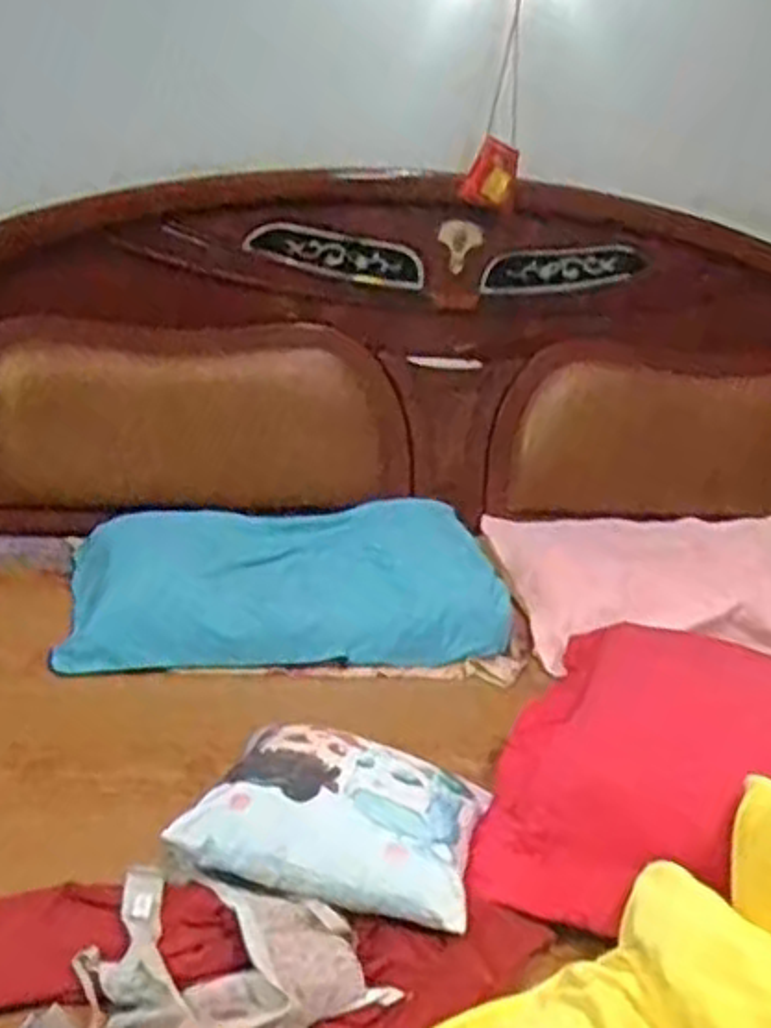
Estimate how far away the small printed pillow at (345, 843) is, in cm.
113.9
